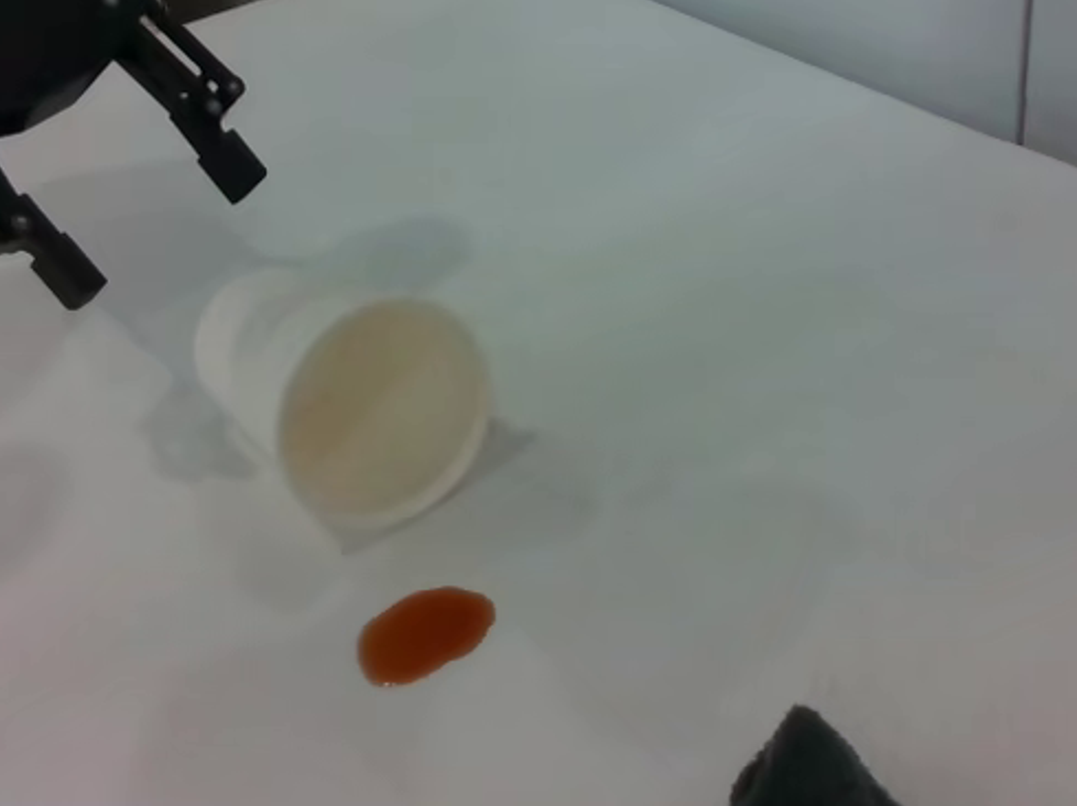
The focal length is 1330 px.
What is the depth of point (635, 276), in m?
0.512
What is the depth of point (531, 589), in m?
0.382
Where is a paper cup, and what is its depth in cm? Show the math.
Pixel: (355, 388)
Endpoints: (259, 274), (451, 490)
Span in pixels = √((451 - 259)² + (490 - 274)²) = 289 px
Physical span ≈ 9.1 cm
Depth = focal length · physical span / span in pixels = 1330 · 9.1 / 289 = 41.9 cm
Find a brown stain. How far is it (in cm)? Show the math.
Pixel: (432, 628)
Endpoints: (361, 667), (484, 599)
Span in pixels = √((484 - 361)² + (667 - 599)²) = 141 px
Physical span ≈ 3.9 cm
Depth = focal length · physical span / span in pixels = 1330 · 3.9 / 141 = 36.8 cm
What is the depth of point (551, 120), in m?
0.632
